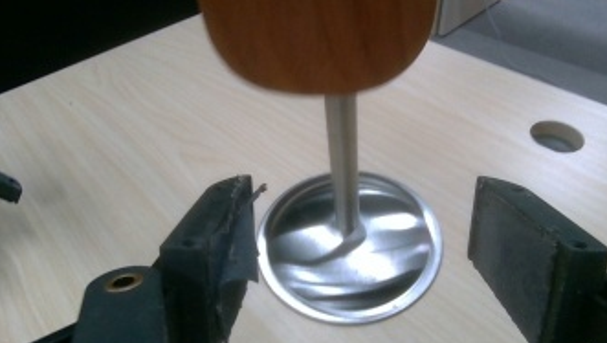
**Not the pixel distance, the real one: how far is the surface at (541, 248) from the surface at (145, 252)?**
About 31.6 centimeters, straight-line.

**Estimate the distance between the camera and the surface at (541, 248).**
7.1 centimeters.

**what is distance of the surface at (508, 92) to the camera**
Close to 42.5 centimeters.

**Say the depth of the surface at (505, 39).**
That's 187.3 centimeters.

